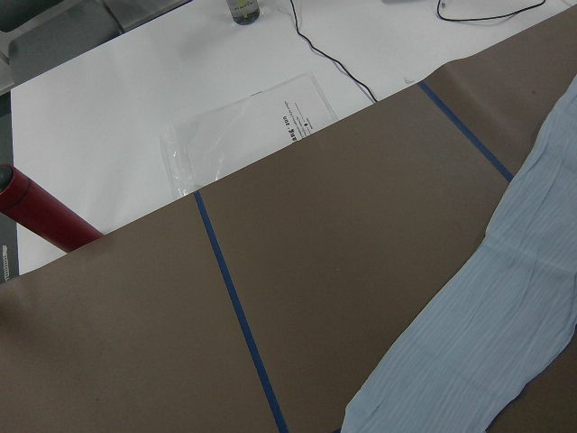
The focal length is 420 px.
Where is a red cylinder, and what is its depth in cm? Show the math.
Pixel: (24, 200)
Opposite edges: (29, 229), (53, 197)
Apparent span = √((53 - 29)² + (229 - 197)²) = 40 px
Actual span ≈ 5.9 cm
Distance = focal length × actual span / apparent span = 420 × 5.9 / 40 = 62.0 cm
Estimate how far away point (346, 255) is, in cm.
55.5
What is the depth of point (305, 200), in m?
0.612
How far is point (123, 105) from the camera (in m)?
0.972
